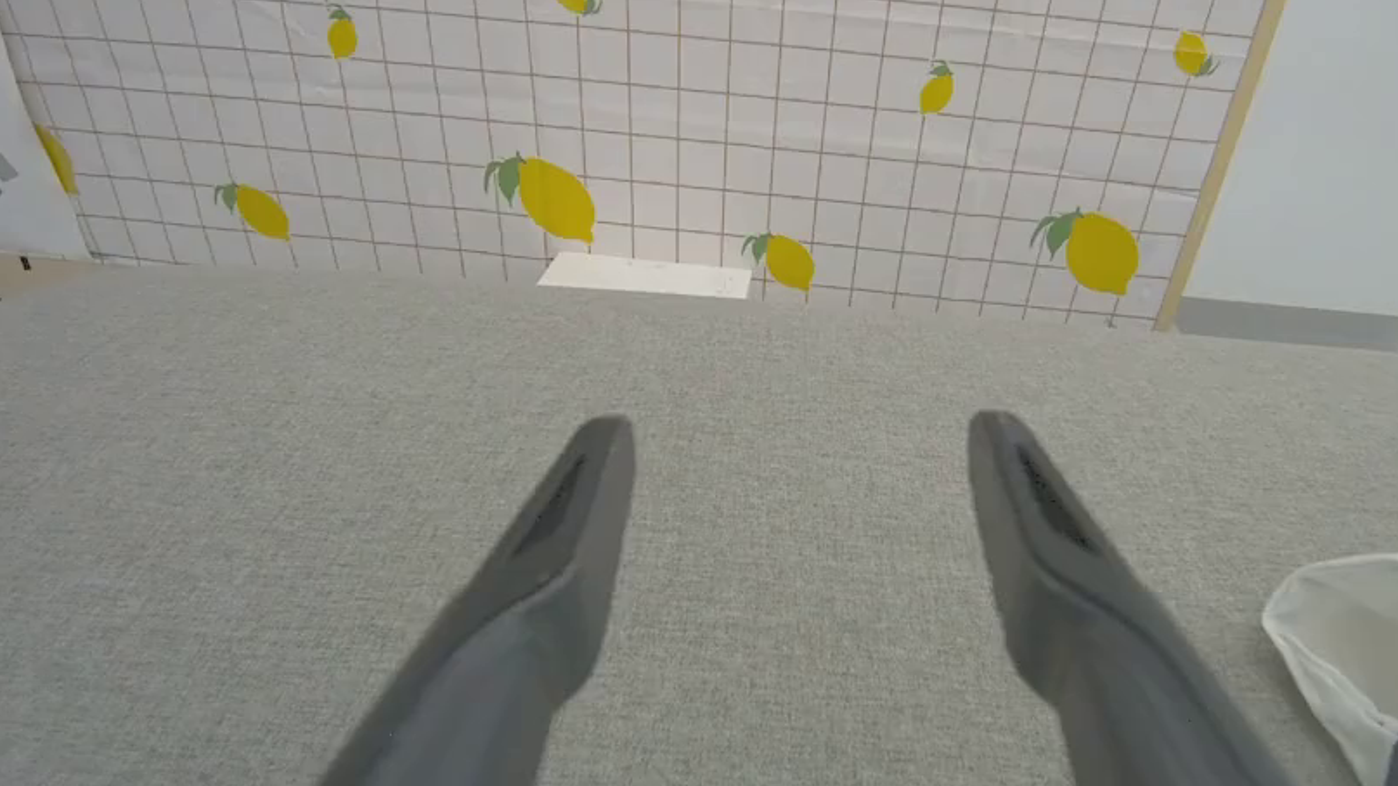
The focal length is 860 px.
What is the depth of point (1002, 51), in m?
0.777
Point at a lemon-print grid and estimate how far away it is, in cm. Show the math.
Pixel: (721, 97)
Edge pixels: (6, 20), (1242, 60)
Apparent size = √((1242 − 6)² + (60 − 20)²) = 1237 px
Physical size ≈ 118.0 cm
Distance from the camera = focal length × physical size ÷ apparent size = 860 × 118.0 ÷ 1237 = 82.0 cm
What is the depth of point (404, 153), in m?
0.871
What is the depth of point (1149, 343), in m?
0.406
